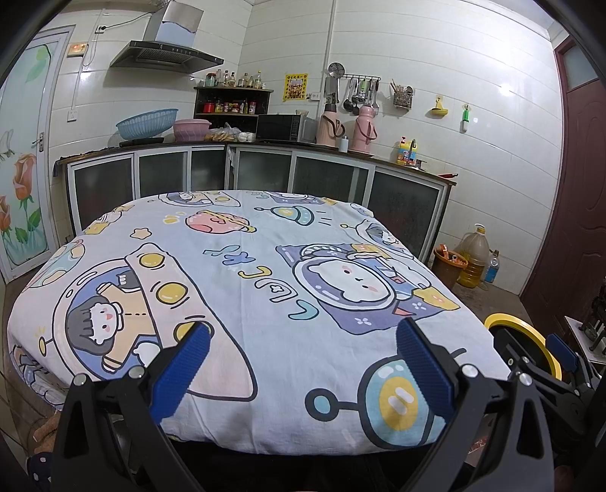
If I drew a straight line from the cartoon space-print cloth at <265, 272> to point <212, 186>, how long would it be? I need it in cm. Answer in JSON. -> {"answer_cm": 177.1}
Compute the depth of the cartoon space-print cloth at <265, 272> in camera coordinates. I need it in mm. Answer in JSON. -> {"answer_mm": 365}
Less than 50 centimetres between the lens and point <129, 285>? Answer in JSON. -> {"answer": true}
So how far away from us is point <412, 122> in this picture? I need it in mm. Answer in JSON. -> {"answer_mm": 1531}
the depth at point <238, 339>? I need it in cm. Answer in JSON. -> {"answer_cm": 23.0}
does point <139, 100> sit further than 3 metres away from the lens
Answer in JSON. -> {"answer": false}
